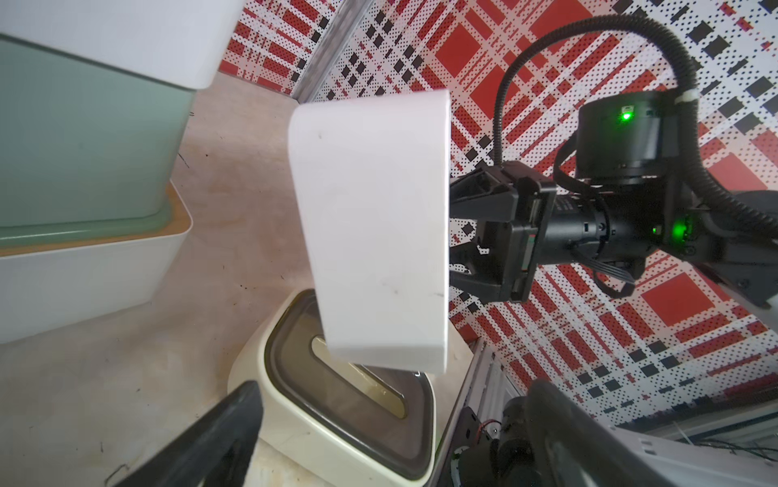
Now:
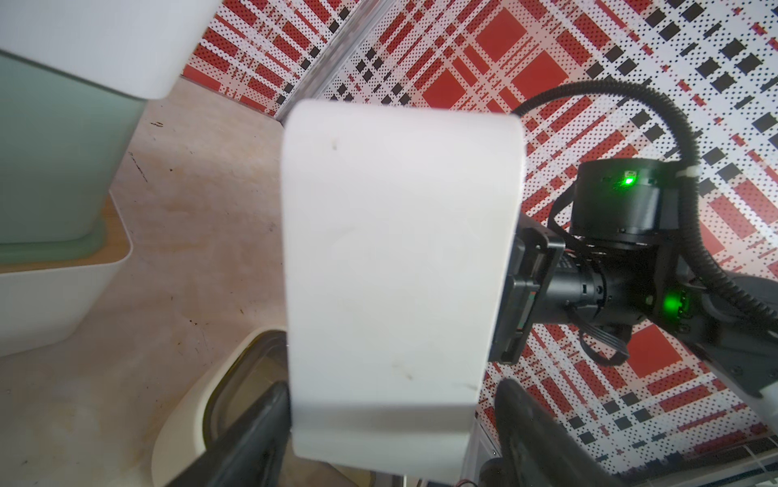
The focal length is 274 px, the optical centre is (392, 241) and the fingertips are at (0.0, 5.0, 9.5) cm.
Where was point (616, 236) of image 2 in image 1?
[618, 172]
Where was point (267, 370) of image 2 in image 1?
[307, 324]
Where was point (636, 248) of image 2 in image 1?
[642, 181]
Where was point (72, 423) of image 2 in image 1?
[166, 363]
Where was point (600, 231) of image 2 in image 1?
[602, 170]
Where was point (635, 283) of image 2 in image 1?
[642, 217]
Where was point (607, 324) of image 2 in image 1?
[618, 259]
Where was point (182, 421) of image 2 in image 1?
[247, 363]
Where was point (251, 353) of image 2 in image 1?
[293, 311]
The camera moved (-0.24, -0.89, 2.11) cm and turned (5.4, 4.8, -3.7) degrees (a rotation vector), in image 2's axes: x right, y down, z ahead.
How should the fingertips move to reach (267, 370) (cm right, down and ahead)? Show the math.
Match in image 1: (307, 324)
Lens distortion: small, but non-square pixels can throw off triangulation
Estimated depth ~ 22.1 cm
Right of the camera ~ -10.2 cm
Down from the camera ~ 9.8 cm
Offset = (right, down, depth) - fingertips = (-10.2, 9.8, 22.1) - (0.0, 5.0, 9.5) = (-10.2, 4.8, 12.6) cm
Between the fingers? no
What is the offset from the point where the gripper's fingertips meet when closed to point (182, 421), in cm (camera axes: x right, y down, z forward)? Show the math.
Match in image 1: (247, 363)
Lens distortion: small
Without the rotation = (247, 363) rotated by (-5.4, -4.8, 3.7) degrees = (199, 391)
Shift in y = 391 - 421 = -30 px
Pixels from centre = 391 - 241 = 150 px
Depth = (focal length * move down - pixels from centre * move ahead) / shift = (274 * (-0.89) - 150 * 2.11) / (-30) = (-243.86 - 316.5) / (-30) = -560.36 / (-30) = 18.7 cm
Right of the camera ~ -14.4 cm
Down from the camera ~ 11.6 cm
Offset = (right, down, depth) - fingertips = (-14.4, 11.6, 18.7) - (0.0, 5.0, 9.5) = (-14.4, 6.6, 9.2) cm
Between the fingers? no
